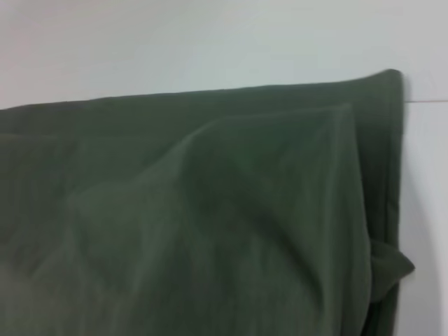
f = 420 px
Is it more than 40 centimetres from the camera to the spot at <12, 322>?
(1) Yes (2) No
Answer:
2
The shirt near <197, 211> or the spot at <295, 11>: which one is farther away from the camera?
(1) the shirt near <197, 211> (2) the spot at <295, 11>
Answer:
2
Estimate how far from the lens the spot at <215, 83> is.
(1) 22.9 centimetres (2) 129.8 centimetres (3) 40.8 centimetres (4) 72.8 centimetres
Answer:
3
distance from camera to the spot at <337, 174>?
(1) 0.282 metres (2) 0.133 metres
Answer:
1
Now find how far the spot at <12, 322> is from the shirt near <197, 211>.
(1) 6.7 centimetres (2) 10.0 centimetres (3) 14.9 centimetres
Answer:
3
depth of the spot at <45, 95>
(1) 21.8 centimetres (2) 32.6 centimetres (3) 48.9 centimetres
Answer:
3
